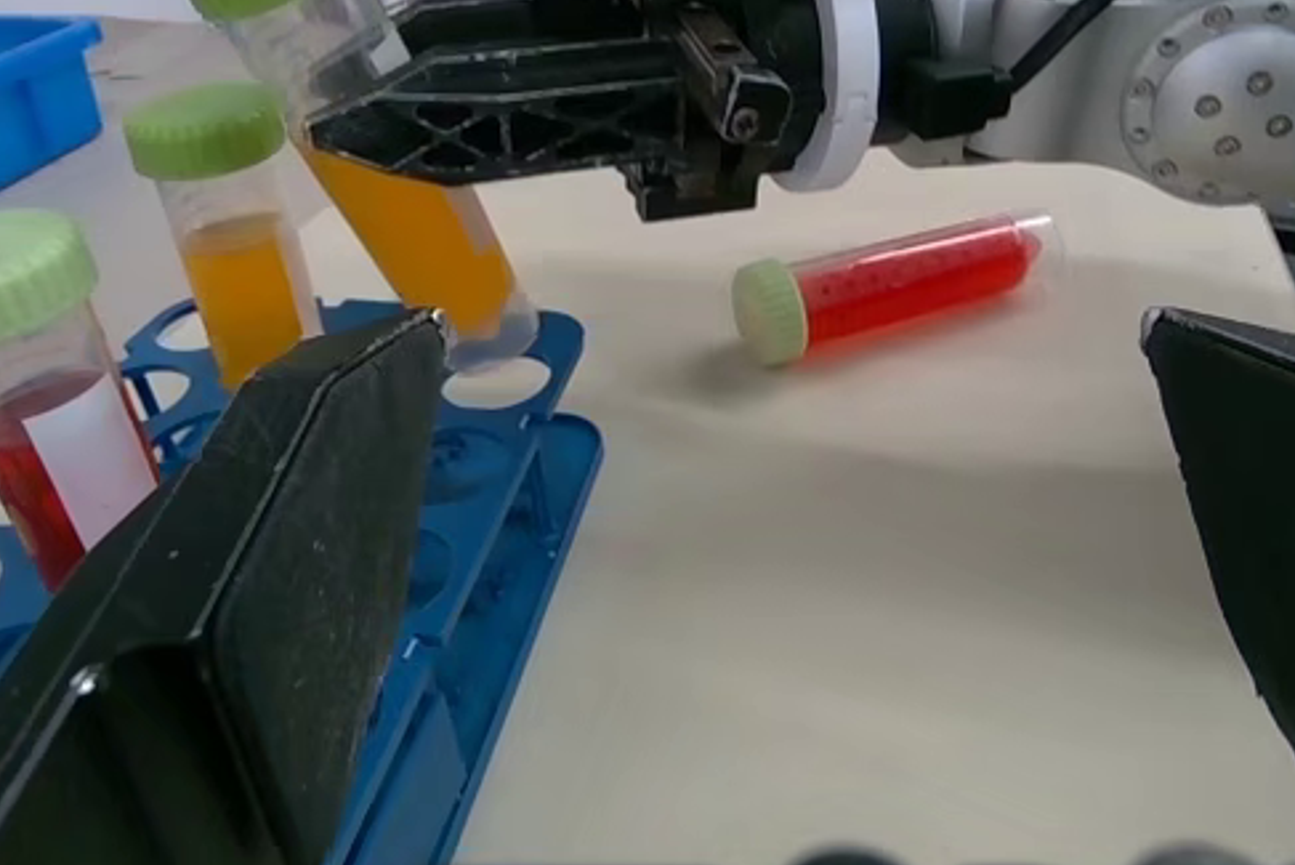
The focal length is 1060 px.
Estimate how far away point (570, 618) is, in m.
0.269
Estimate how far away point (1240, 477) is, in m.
0.085
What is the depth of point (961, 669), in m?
0.247
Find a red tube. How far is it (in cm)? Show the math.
Pixel: (886, 280)
Opposite edges: (888, 242), (904, 325)
Apparent size = sqrt((904 - 888)**2 + (325 - 242)**2) = 85 px
Actual size ~ 2.9 cm
Distance = focal length * actual size / apparent size = 1060 * 2.9 / 85 = 36.2 cm
